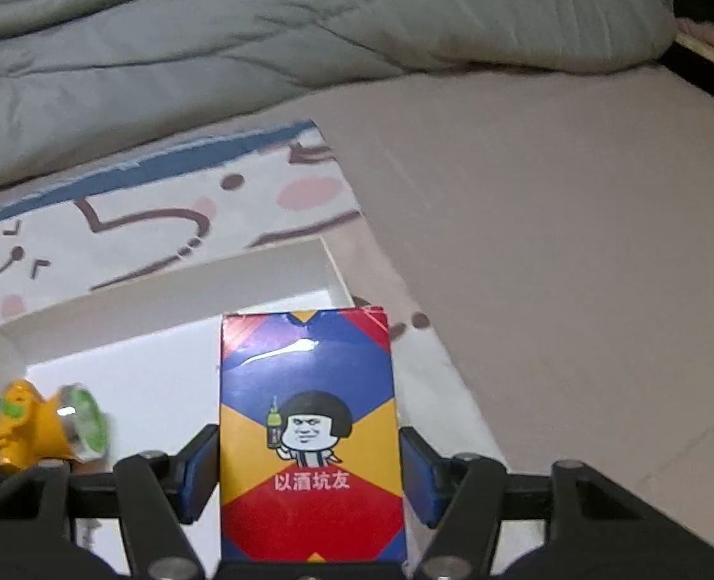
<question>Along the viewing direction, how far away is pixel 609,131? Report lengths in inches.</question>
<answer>Depth: 22.7 in.</answer>
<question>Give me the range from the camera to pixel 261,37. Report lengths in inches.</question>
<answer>Around 23.4 in.</answer>
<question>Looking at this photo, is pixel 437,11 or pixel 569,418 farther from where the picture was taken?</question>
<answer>The more distant is pixel 437,11.</answer>
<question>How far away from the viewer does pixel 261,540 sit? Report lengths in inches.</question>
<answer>I'd say 4.5 in.</answer>
